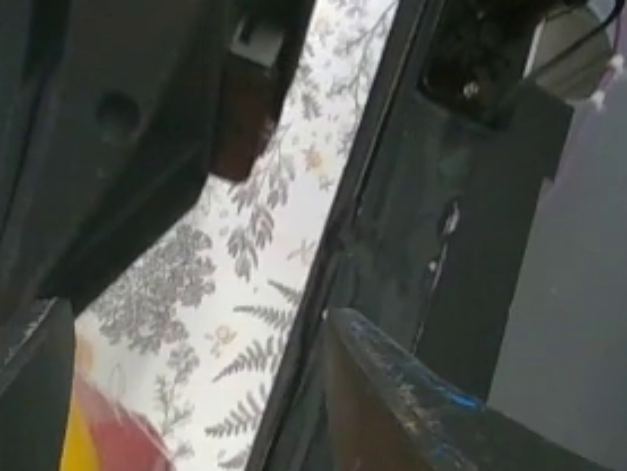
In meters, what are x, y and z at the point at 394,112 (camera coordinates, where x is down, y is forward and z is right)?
(-0.082, 0.597, 0.052)

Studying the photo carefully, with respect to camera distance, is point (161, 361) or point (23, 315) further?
point (161, 361)

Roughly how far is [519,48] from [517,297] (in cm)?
17.7

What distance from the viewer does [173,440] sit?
0.483 metres

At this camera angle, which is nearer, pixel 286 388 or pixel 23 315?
pixel 23 315

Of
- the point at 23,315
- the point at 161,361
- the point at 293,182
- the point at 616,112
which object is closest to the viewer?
the point at 23,315

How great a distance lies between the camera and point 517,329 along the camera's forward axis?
1.940 feet

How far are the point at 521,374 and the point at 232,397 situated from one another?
0.194m

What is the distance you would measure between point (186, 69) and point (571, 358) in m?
0.503

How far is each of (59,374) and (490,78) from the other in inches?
20.75

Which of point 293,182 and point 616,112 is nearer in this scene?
point 293,182

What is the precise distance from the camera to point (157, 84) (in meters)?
0.145

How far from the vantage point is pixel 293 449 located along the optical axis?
0.509 m

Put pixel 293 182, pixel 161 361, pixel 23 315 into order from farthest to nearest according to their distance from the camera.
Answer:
pixel 293 182 > pixel 161 361 > pixel 23 315

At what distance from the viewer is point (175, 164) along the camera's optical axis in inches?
7.36

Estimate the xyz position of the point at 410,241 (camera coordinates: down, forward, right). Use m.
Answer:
(0.003, 0.576, 0.060)

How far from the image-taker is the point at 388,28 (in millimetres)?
613

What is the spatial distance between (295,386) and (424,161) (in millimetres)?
176

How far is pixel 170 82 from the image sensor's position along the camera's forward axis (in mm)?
146

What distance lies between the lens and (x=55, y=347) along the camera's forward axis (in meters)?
0.133

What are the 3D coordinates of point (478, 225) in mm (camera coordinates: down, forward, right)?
(-7, 599, 106)

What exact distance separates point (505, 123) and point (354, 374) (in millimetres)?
531

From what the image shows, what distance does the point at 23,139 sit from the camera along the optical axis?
0.508 ft
